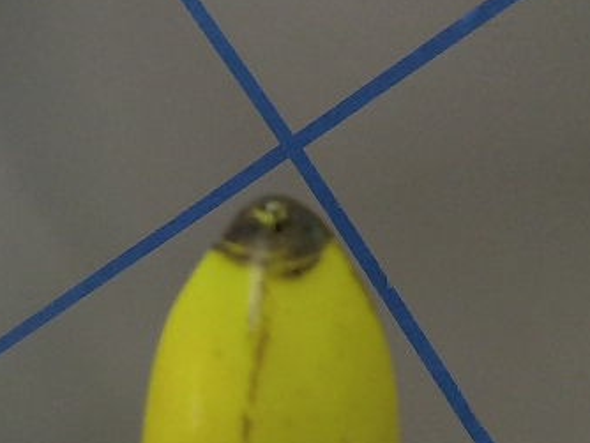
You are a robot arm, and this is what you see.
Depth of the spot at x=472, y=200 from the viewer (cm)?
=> 48 centimeters
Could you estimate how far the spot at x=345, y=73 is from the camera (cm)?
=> 49 centimeters
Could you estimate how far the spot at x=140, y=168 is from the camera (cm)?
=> 53 centimeters
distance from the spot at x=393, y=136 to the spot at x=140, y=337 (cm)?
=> 22 centimeters
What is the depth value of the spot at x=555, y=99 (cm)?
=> 47 centimeters
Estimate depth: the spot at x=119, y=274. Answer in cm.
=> 55 centimeters
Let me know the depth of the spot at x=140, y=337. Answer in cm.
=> 55 centimeters
